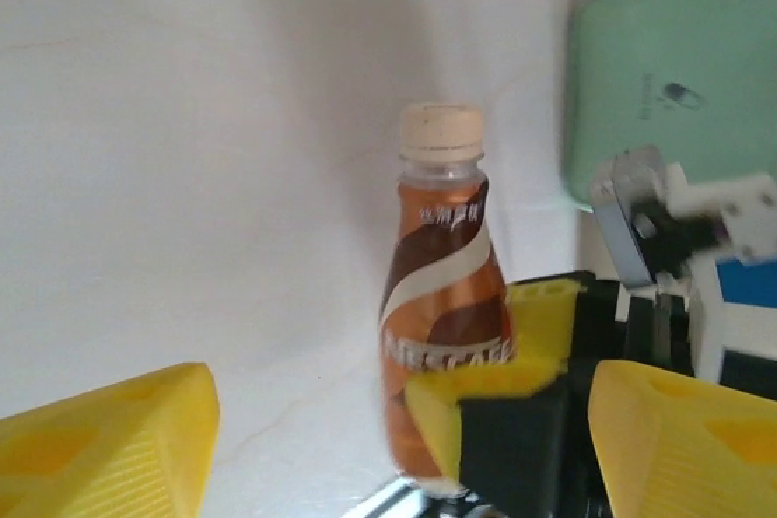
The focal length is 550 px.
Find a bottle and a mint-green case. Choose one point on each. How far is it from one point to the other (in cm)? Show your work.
Bottle: pixel (444, 311), depth ≈ 21.2 cm
Mint-green case: pixel (688, 66), depth ≈ 57.4 cm
Difference across the image ≈ 33.7 cm
Depth difference = 57.4 - 21.2 = 36.2 cm
Total distance = sqrt(difference across the image^2 + depth difference^2) = sqrt(33.7^2 + 36.2^2) = 49.5 cm
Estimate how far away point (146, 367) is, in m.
0.23
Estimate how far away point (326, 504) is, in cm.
32.5
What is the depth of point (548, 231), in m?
0.62
